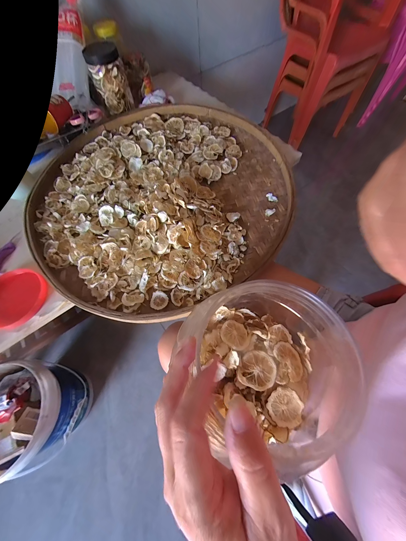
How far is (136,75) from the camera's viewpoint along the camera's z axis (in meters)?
0.660

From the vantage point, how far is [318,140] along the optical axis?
1156 millimetres

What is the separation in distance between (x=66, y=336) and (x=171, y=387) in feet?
3.204

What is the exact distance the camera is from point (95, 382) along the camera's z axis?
31.26 inches

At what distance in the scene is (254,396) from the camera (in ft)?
0.884

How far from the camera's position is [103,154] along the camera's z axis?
21.85 inches

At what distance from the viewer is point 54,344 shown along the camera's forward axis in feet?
2.823

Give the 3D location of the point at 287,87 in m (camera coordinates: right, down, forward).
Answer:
(0.481, -1.041, 1.131)

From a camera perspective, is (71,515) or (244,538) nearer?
(244,538)

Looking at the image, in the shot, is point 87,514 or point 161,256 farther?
point 87,514

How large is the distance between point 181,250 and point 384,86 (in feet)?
6.547

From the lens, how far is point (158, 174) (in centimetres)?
52.3

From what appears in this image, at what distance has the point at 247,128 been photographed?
60.1 centimetres

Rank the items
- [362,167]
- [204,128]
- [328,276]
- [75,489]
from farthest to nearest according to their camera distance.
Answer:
[362,167] > [328,276] > [75,489] > [204,128]

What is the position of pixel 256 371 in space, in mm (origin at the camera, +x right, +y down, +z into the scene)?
(74, 138, 272)

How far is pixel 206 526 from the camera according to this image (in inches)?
3.83

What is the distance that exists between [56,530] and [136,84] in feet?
4.882

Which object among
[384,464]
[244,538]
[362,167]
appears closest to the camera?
[244,538]

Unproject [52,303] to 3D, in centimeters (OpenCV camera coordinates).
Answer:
(-31.5, 6.9, 41.6)

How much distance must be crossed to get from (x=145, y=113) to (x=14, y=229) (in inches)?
20.69

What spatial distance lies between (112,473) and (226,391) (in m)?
0.731

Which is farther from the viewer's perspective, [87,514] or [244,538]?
[87,514]

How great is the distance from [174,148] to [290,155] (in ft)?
1.101
